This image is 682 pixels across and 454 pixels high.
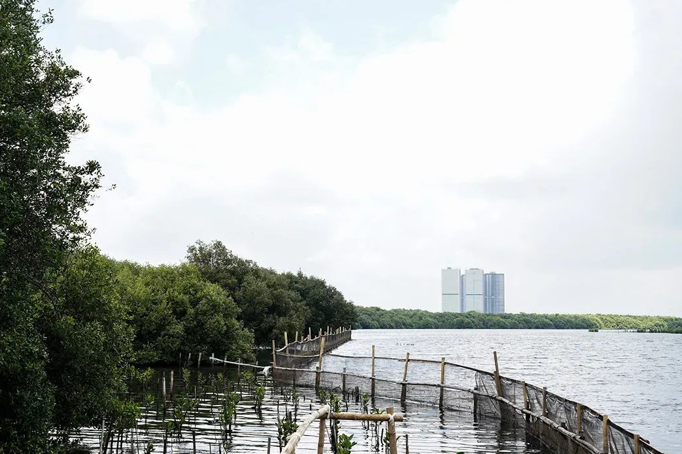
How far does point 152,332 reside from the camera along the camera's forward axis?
142 ft

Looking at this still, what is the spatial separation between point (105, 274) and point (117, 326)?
4.27 feet

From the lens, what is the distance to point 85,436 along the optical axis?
17688mm

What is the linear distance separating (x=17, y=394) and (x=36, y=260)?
2.69 meters

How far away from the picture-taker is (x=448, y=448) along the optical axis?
17202 mm

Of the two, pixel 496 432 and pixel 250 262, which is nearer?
pixel 496 432

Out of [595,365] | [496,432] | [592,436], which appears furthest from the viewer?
[595,365]

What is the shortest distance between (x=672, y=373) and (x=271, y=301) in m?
37.2

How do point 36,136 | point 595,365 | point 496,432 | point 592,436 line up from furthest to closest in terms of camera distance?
point 595,365 → point 496,432 → point 592,436 → point 36,136

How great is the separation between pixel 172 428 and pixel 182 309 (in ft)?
90.4

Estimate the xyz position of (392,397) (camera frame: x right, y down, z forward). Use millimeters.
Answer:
(2281, 7553, 27588)

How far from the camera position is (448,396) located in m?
24.9

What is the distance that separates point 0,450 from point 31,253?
3626 millimetres

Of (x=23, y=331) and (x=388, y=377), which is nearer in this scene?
(x=23, y=331)

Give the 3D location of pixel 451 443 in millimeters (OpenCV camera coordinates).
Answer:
(3189, 6252, 18016)

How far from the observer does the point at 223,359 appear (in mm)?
45314

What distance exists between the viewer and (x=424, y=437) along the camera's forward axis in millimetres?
18866

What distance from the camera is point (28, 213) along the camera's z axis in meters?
11.8

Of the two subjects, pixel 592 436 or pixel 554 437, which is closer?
pixel 592 436

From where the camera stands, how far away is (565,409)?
15.0 metres

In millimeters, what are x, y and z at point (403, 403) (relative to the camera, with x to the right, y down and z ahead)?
(2615, 7447, 26296)

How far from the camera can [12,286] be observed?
10960mm

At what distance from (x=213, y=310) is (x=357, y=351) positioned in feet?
114
